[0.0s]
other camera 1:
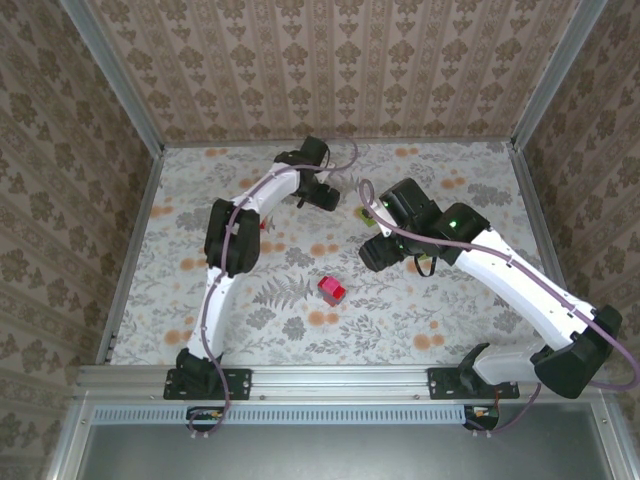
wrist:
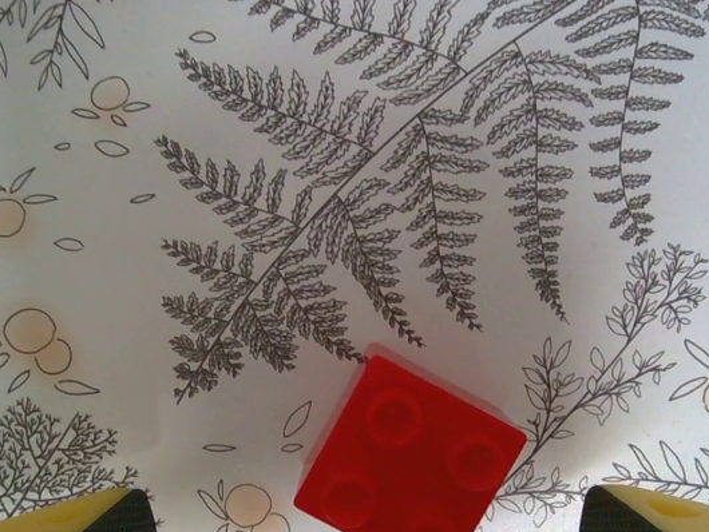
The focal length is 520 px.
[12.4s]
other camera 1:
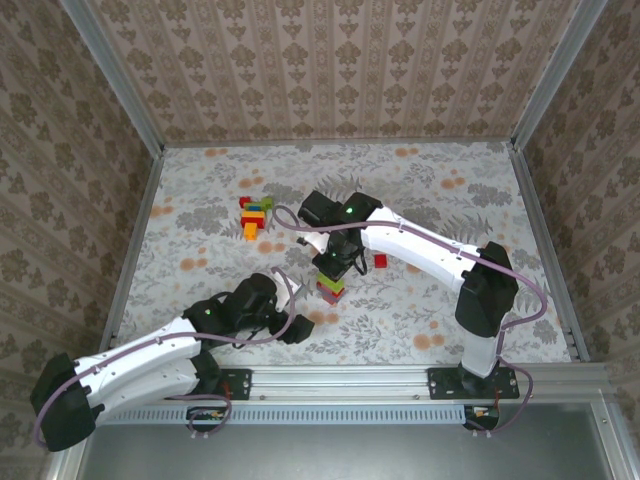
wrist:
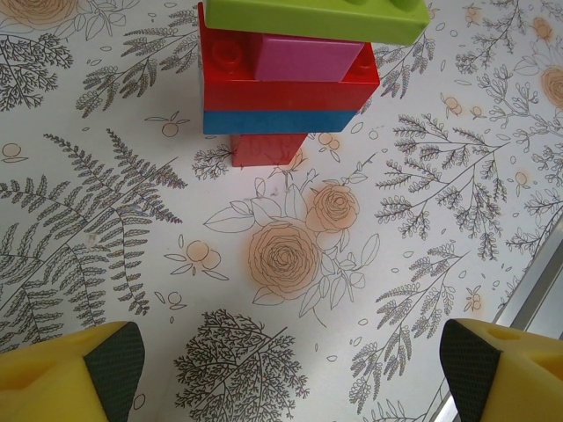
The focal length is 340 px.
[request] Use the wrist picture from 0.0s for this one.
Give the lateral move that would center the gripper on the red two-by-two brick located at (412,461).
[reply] Right by 0.8 centimetres.
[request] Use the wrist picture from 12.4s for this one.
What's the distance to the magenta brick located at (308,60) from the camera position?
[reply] 10.6 centimetres.
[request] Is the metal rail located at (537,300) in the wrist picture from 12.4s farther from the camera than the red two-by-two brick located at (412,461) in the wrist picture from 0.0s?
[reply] Yes.
